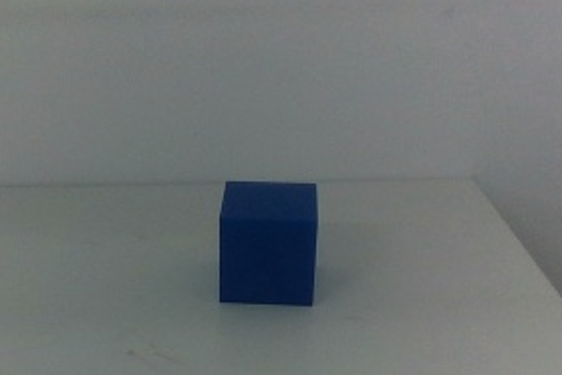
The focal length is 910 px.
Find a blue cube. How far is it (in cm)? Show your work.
Position in the image: (266, 208)
Opposite edges: (265, 304), (270, 185)
Span in pixels = √((270 − 265)² + (304 − 185)²) = 119 px
Real span ≈ 6.6 cm
Depth = focal length × real span ÷ span in pixels = 910 × 6.6 ÷ 119 = 50.5 cm
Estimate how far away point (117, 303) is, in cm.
49.9
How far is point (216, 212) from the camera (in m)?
0.606
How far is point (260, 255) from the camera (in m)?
0.474
